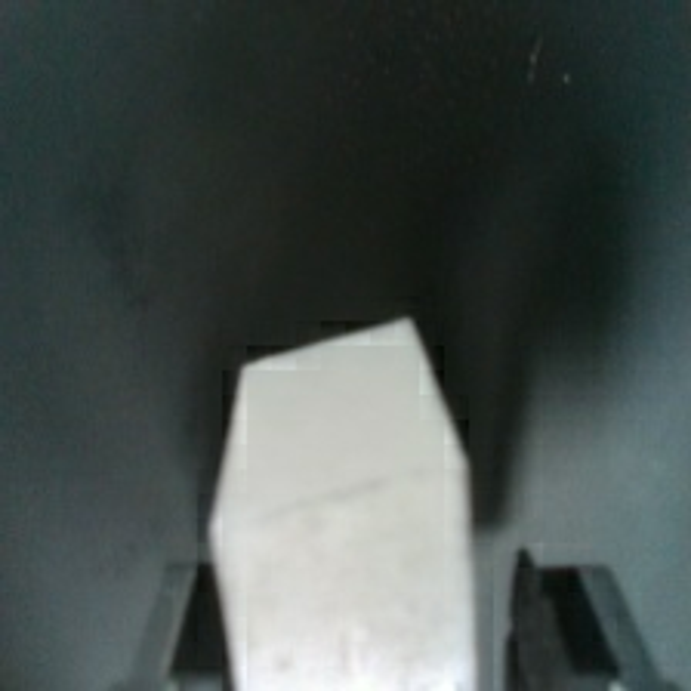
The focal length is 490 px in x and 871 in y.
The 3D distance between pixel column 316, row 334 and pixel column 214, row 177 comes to 2.3 cm.
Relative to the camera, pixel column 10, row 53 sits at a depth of 7.4 cm.
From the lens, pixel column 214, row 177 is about 7.9 cm away.
